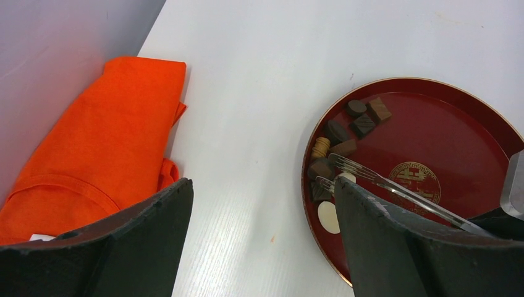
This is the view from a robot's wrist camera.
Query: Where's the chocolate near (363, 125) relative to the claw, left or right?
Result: Right.
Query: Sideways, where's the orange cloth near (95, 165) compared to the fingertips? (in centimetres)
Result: 21.7 cm left.
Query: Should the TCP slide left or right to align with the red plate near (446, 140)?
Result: Right.
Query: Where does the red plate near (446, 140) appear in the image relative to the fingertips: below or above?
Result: Above.
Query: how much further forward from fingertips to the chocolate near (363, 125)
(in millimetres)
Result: Around 172 mm.
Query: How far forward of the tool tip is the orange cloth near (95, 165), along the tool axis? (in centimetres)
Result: Around 12.1 cm.
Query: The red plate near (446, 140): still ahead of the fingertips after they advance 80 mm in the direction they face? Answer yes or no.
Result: Yes.
